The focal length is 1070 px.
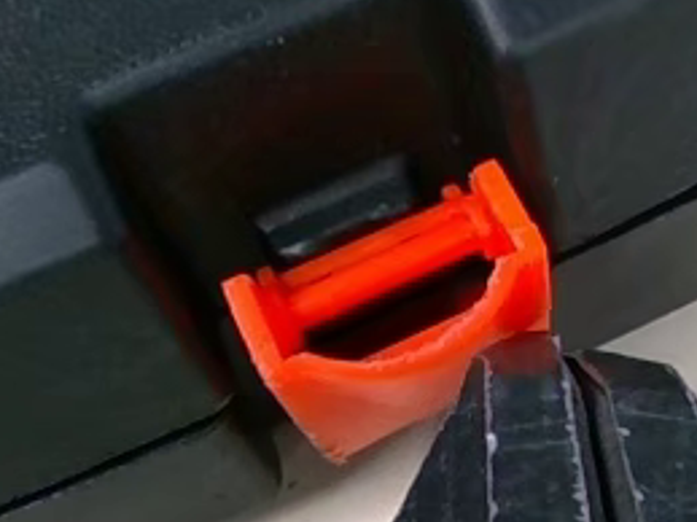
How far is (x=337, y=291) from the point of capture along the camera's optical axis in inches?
3.94

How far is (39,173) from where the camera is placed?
3.97 inches

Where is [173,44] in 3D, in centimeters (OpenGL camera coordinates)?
(-1.4, 1.7, -9.1)

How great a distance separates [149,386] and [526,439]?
0.115 ft

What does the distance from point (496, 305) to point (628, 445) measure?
24 mm

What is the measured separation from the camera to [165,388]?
0.10 m

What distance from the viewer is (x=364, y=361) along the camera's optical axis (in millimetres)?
101

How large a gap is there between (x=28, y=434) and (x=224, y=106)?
0.03 m

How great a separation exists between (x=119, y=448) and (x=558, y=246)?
0.05 metres

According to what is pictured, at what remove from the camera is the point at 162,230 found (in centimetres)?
9.7

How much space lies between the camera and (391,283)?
0.10 m

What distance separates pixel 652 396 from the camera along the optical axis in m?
0.09

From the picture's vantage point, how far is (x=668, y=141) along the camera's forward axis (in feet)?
0.32

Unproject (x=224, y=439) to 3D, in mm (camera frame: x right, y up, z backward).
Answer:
(-12, -18, -109)

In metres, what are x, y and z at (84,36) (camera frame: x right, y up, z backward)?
(-0.021, 0.018, -0.091)

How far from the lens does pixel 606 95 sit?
0.09 m
